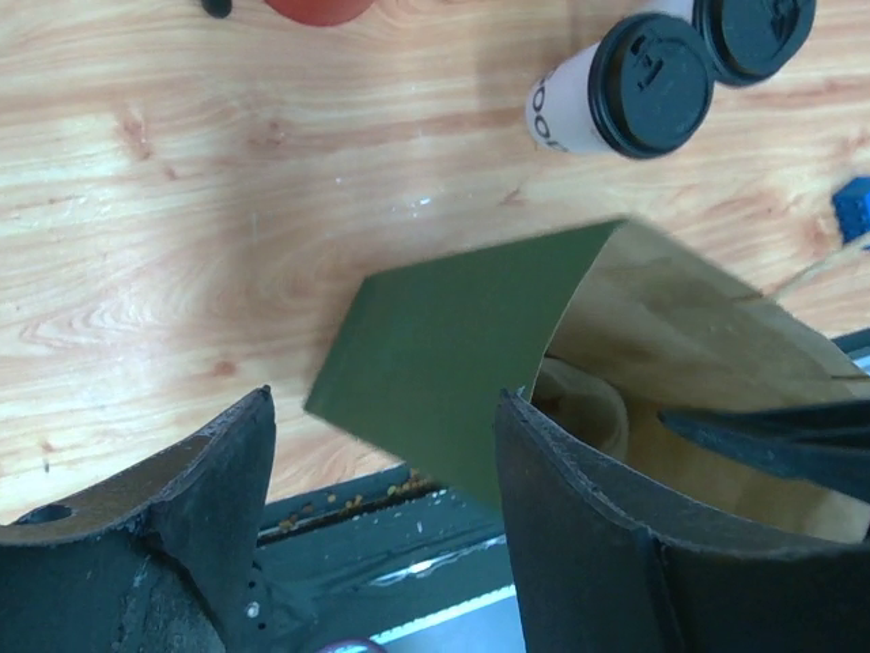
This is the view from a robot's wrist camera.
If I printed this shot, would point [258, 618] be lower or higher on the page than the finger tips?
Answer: lower
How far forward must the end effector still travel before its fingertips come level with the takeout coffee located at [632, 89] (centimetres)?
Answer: ~26.3 centimeters
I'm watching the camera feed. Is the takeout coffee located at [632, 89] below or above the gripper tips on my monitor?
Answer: above
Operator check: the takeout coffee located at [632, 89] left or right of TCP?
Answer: right
